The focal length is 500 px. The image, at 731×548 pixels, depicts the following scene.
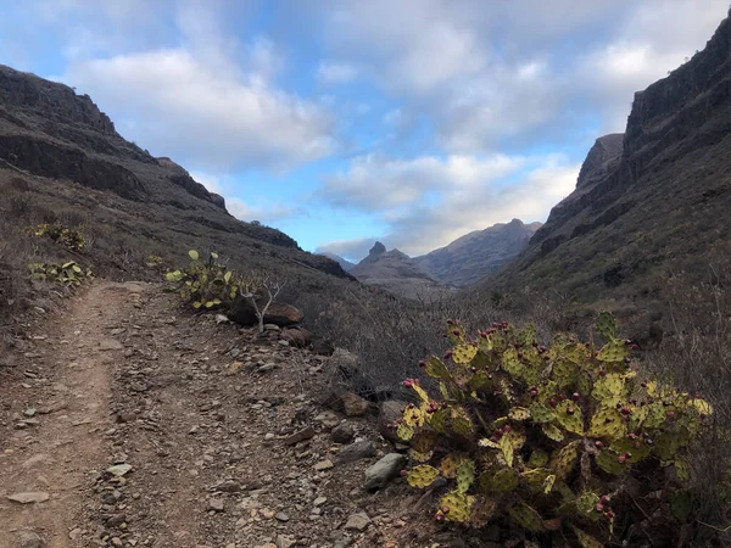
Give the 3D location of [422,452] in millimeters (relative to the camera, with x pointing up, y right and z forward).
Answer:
(-1214, 385, 3404)

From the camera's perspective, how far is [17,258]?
8.27 m

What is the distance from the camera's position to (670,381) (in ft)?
11.1

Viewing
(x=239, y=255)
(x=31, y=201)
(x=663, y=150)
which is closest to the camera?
(x=31, y=201)

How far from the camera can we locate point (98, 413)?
5109mm

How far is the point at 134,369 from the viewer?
6332 mm

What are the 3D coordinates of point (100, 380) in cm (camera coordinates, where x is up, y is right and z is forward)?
(-126, -314, 593)

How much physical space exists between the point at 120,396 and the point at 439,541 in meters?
4.07

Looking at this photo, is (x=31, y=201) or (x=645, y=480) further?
(x=31, y=201)

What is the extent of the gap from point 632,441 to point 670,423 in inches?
18.4

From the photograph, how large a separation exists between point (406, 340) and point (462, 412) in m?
2.32

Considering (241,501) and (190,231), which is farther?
(190,231)

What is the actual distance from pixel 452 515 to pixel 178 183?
2773 inches

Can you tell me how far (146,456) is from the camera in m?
4.39

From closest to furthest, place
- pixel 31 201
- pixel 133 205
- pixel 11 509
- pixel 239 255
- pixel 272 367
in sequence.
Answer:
1. pixel 11 509
2. pixel 272 367
3. pixel 31 201
4. pixel 239 255
5. pixel 133 205

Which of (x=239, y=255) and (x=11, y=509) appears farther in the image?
(x=239, y=255)

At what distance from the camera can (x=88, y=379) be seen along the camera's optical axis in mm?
5953

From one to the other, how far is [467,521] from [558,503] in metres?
0.55

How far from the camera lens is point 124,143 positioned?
74875 mm

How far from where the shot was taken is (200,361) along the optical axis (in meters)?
6.76

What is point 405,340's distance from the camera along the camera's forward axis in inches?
220

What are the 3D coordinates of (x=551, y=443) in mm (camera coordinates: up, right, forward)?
(-1085, 1186, 3195)

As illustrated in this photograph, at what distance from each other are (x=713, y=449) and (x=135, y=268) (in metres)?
14.6
